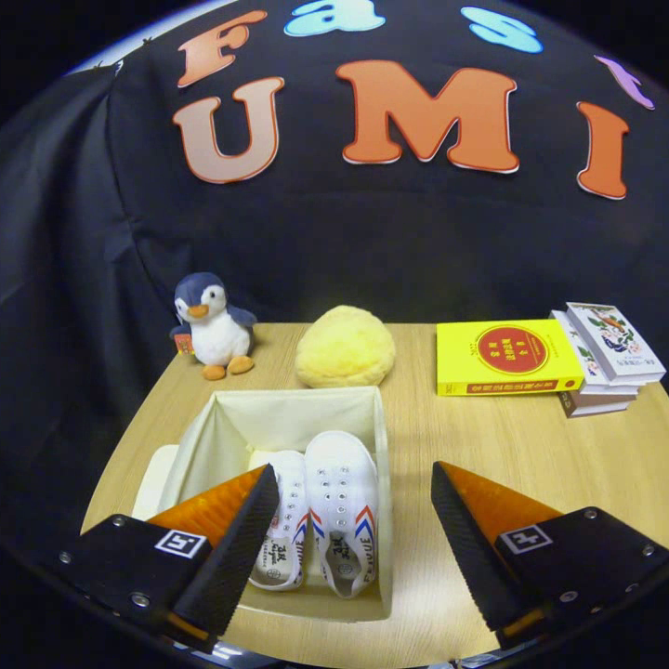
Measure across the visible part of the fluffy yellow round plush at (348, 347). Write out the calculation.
Physical span ~ 16.1 cm
Edge pixels: (295, 347), (395, 347)
Span in pixels = 395 - 295 = 100 px
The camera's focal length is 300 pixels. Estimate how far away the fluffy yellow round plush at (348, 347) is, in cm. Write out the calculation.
Depth = focal length * physical span / span in pixels = 300 * 16.1 / 100 = 48.3 cm
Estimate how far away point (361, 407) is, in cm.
31.8
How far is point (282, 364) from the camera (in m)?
0.593
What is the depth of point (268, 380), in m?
0.557
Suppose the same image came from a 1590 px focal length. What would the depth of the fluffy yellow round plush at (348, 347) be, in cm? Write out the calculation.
Depth = focal length * physical span / span in pixels = 1590 * 16.1 / 100 = 256.0 cm
